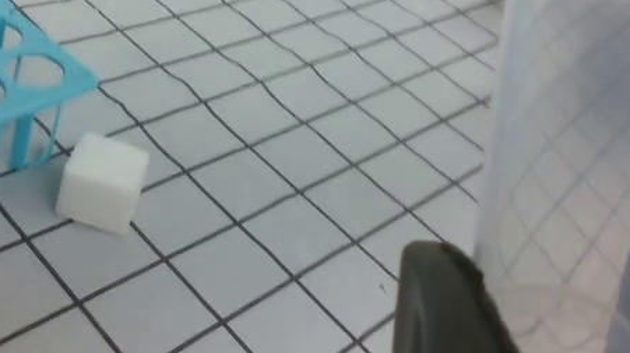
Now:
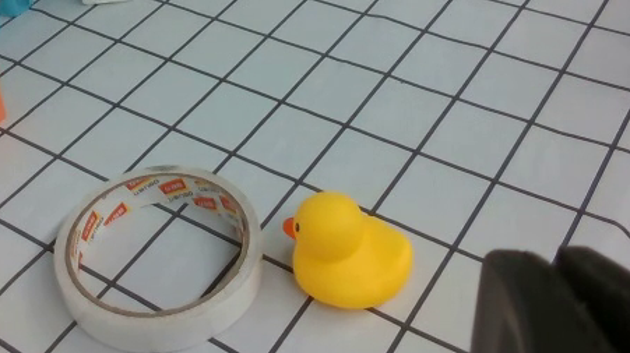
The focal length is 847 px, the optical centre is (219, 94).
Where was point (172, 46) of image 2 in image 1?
[149, 351]
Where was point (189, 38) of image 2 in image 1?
[177, 345]
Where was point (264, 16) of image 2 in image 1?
[291, 350]
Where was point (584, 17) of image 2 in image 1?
out of view
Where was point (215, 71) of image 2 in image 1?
out of view
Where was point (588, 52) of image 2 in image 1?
out of view
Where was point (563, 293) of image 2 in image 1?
on the gripper
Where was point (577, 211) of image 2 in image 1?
out of view
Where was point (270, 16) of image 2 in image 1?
out of view
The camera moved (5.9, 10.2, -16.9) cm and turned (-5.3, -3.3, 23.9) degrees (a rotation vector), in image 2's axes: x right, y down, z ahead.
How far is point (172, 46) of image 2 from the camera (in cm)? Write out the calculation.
In image 1: (149, 351)
Lens distortion: small
Corrected for the turn = (149, 351) rotated by (5.3, 3.3, -23.9) degrees = (289, 266)
Disparity in y = 266 − 46 = 220 px
Pixels from centre = 266 − 94 = 172 px
Depth = (focal length × move down − pixels from centre × move ahead) ÷ disparity = (847 × 10.2 − 172 × (-16.9)) ÷ 220 = (8639.4 − (-2906.8)) ÷ 220 = 11546.2 ÷ 220 = 52.5 cm
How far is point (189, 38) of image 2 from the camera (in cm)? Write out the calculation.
In image 1: (177, 345)
Lens distortion: small
Corrected for the turn = (177, 345) rotated by (5.3, 3.3, -23.9) degrees = (312, 250)
Disparity in y = 250 − 38 = 212 px
Pixels from centre = 250 − 94 = 156 px
Depth = (focal length × move down − pixels from centre × move ahead) ÷ disparity = (847 × 10.2 − 156 × (-16.9)) ÷ 212 = (8639.4 − (-2636.4)) ÷ 212 = 11275.8 ÷ 212 = 53.2 cm
